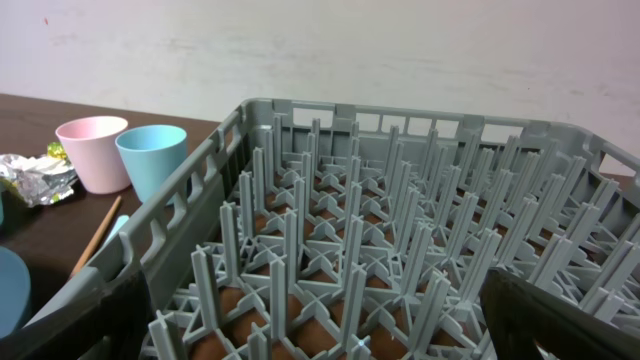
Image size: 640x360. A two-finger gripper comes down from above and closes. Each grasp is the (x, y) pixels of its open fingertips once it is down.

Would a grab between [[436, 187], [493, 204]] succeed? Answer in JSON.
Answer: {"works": false, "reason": "misses"}

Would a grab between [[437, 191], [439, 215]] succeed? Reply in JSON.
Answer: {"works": false, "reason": "slips"}

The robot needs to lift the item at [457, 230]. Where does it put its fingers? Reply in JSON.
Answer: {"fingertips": [[432, 211], [496, 231]]}

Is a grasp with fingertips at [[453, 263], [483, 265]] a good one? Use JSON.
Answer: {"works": false, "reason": "misses"}

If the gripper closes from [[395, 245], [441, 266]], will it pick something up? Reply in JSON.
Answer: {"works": true}

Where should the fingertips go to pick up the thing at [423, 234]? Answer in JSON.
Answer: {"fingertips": [[389, 245], [448, 264]]}

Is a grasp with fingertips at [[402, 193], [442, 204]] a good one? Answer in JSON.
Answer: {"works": false, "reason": "misses"}

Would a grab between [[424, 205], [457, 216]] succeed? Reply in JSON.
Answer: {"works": false, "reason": "misses"}

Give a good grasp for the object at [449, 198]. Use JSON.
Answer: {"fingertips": [[432, 190], [463, 199]]}

